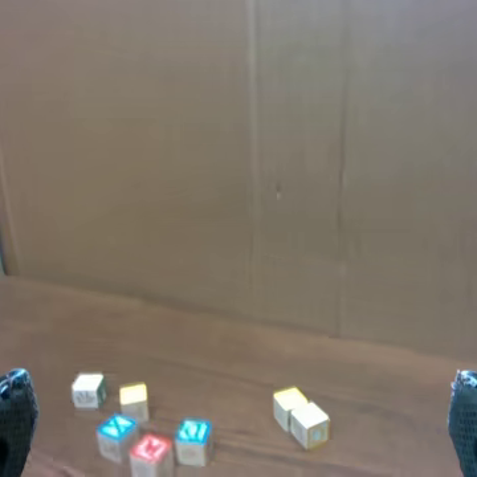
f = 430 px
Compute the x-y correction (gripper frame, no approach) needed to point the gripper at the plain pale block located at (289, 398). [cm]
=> 5.4 centimetres to the right / 30.0 centimetres down
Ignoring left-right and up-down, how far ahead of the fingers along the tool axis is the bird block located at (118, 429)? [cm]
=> ~25.1 centimetres
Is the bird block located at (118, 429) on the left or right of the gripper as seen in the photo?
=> Left
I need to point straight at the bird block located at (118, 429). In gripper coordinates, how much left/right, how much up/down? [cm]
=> 12.9 centimetres to the left / 30.0 centimetres down
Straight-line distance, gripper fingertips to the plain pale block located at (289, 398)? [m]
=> ~0.426 metres
